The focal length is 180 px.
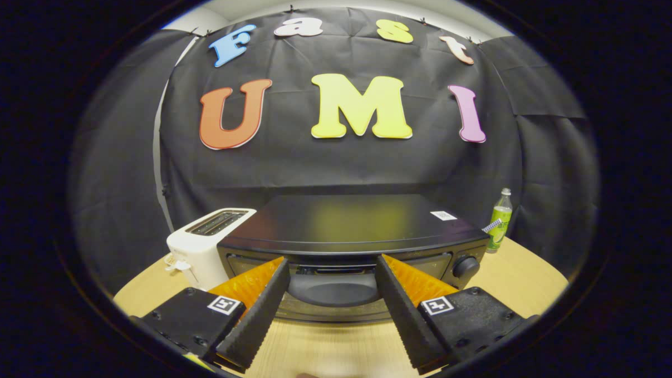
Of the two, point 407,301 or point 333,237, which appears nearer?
point 407,301

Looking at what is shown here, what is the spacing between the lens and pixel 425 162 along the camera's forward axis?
54.7cm

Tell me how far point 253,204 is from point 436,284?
0.560 meters

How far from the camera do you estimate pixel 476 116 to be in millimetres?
536

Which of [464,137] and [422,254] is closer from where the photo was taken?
[422,254]

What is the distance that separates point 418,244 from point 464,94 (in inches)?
31.89

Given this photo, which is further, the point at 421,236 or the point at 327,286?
the point at 421,236

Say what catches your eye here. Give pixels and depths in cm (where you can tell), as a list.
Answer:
- curved black handle (332,291): 12.3 cm
- wooden table (521,278)
- white slot toaster (197,250): 18.2 cm
- round knob (465,266): 14.6 cm
- black toaster oven (353,222): 22.3 cm
- green bottle (500,222)

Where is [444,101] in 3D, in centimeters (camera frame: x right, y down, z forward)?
(43.0, -40.4, 55.2)

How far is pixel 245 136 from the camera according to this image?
53.1cm

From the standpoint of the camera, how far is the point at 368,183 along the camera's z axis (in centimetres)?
54.0

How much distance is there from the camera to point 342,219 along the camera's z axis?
0.779 feet

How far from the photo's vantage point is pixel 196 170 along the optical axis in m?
0.529

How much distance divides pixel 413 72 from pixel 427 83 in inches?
3.25

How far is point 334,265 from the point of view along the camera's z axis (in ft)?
0.485

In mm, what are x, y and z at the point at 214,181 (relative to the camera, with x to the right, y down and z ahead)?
(-423, -33, 534)

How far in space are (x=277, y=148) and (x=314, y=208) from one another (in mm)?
344

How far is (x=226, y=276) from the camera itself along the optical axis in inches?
8.12
